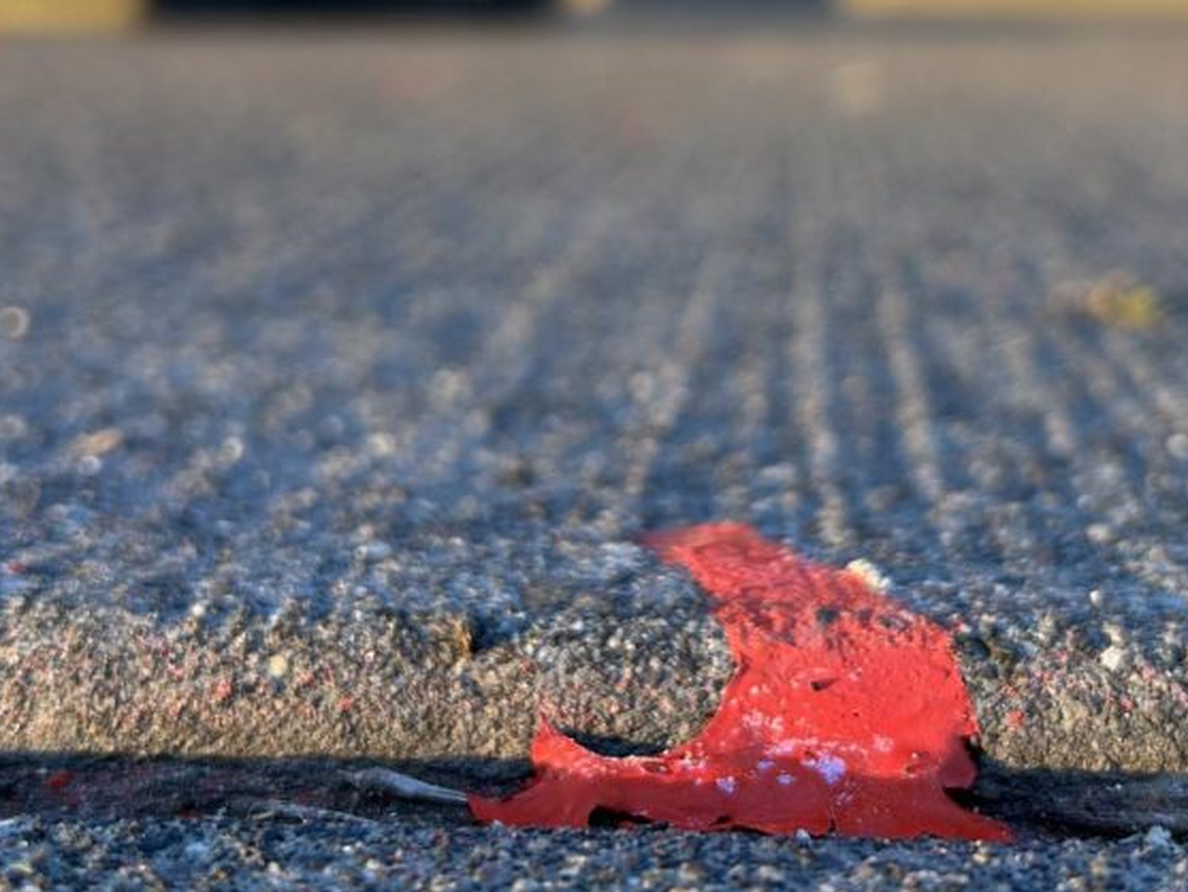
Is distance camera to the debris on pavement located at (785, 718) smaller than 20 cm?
no
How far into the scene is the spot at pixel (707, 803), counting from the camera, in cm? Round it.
30 cm
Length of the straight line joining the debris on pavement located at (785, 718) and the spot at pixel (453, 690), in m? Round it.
0.03 m
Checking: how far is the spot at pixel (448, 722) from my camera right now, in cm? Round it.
30 cm
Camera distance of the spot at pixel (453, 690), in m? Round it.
0.31 m
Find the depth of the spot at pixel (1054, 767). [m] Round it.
0.30 m
